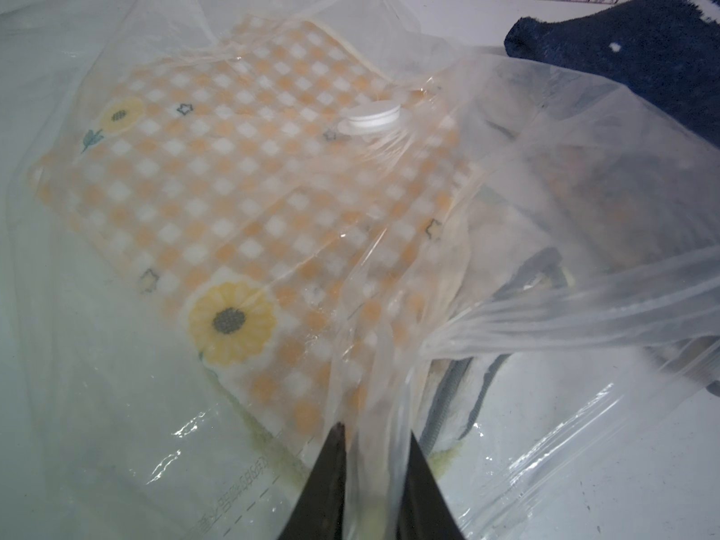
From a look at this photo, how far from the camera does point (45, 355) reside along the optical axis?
0.709ft

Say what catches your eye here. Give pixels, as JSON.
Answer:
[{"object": "vacuum bag", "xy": [600, 299]}]

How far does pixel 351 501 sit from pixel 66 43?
0.476 m

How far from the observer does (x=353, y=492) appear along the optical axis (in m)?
0.082

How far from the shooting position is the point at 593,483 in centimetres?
20.6

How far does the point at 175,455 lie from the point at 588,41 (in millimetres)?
459

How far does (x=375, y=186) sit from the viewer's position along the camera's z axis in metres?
0.208

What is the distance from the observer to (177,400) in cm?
20.5

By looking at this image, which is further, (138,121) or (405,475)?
(138,121)

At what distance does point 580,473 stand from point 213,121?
361 millimetres

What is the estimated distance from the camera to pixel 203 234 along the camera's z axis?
7.83 inches

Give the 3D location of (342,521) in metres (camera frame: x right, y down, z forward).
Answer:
(-0.004, 0.058, 0.075)

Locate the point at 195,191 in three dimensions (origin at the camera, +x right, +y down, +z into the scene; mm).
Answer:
(-110, -50, 207)

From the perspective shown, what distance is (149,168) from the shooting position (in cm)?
21.7

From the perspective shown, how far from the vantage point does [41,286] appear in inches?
9.01

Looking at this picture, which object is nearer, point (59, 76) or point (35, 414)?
point (35, 414)

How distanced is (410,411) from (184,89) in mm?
287

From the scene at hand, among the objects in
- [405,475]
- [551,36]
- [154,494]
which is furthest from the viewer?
[551,36]
